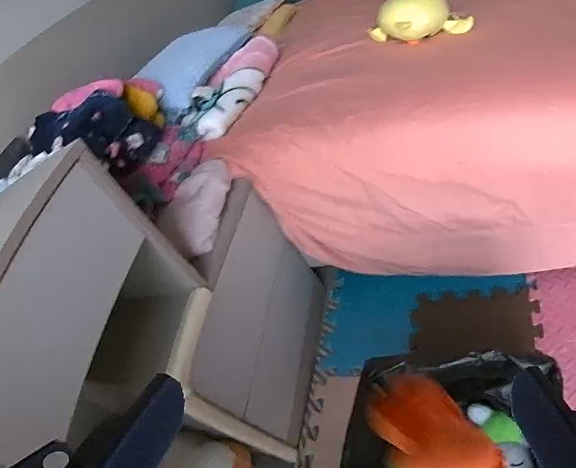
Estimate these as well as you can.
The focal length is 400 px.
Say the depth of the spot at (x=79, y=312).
I'd say 41.9 cm.

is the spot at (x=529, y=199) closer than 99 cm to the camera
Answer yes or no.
yes

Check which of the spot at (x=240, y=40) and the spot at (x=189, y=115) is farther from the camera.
The spot at (x=240, y=40) sits farther back.

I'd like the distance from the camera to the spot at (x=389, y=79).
Around 75.1 cm.

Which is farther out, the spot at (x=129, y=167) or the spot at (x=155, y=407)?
The spot at (x=129, y=167), by depth.

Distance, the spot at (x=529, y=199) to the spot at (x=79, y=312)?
The distance is about 73.6 cm.

